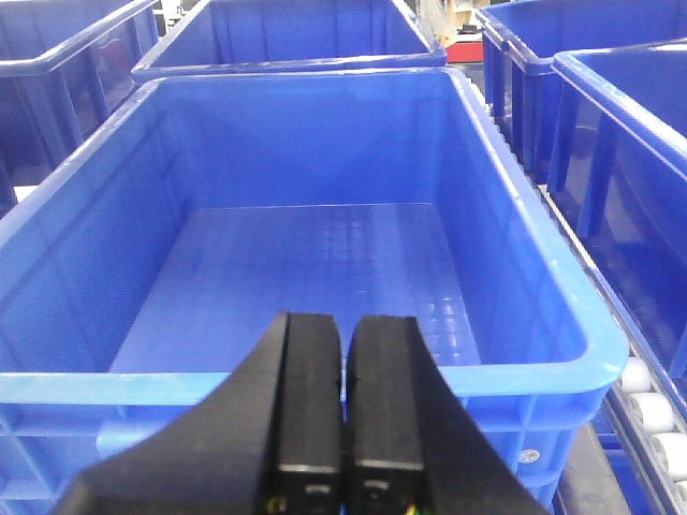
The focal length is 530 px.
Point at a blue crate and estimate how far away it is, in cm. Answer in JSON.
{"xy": [230, 201], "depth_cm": 61.7}
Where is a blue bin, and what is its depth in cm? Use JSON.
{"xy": [225, 37], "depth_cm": 100.7}
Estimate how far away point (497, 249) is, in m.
0.36
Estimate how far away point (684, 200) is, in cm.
37.1
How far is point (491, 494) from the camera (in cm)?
7.0
